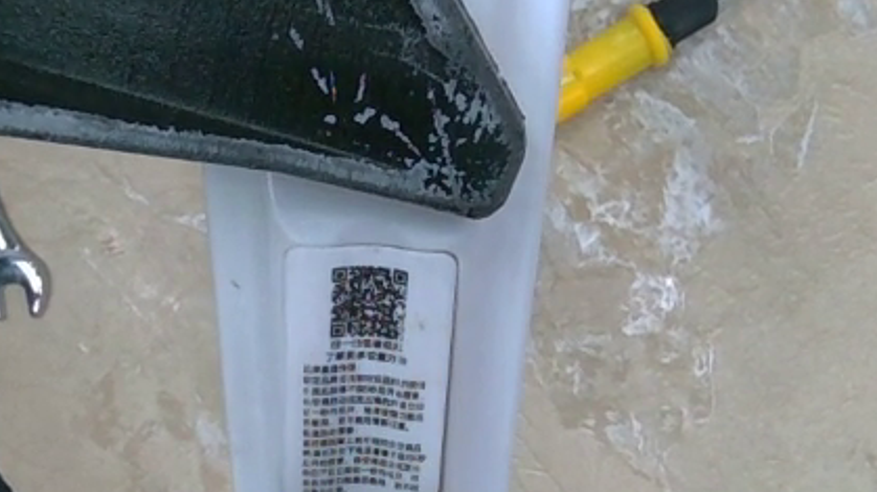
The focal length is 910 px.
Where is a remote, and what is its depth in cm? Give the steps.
Location: (369, 400)
Edges: (207, 197), (541, 236)
Span in the image = √((541 − 207)² + (236 − 197)²) = 336 px
True span ≈ 4.9 cm
Depth = focal length × true span / span in the image = 910 × 4.9 / 336 = 13.3 cm
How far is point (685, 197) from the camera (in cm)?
27.5
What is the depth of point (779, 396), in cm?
27.8
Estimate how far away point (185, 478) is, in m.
0.31
